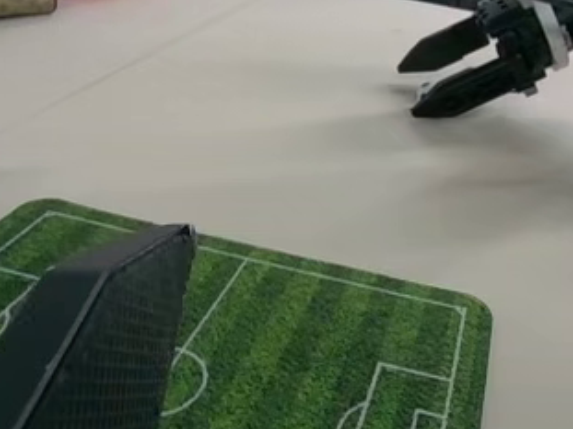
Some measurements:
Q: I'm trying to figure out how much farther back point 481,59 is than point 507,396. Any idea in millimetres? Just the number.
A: 337
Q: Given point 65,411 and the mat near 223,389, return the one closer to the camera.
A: point 65,411
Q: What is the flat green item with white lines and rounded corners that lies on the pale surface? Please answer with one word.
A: Mat
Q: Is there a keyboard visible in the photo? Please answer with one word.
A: No
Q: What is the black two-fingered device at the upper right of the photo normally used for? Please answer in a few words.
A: Gripping and moving objects
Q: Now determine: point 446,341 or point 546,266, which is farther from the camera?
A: point 546,266
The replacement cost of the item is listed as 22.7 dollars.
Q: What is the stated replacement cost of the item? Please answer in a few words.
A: 22.7 dollars
